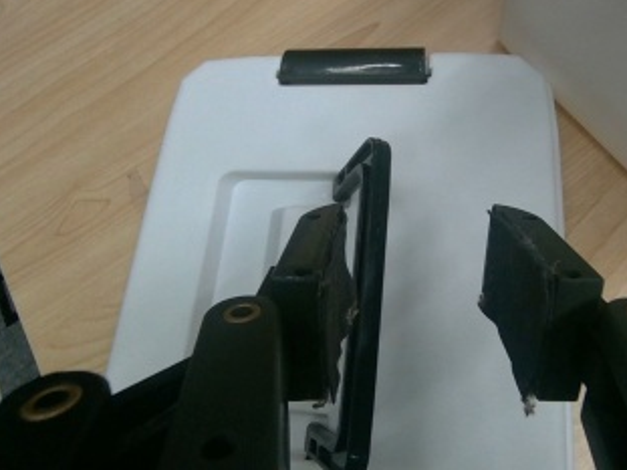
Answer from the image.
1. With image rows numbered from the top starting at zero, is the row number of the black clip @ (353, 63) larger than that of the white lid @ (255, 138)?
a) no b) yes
a)
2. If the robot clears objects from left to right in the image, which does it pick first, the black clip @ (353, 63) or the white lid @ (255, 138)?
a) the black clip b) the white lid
b)
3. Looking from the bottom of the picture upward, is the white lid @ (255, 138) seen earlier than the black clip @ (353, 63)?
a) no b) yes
b)
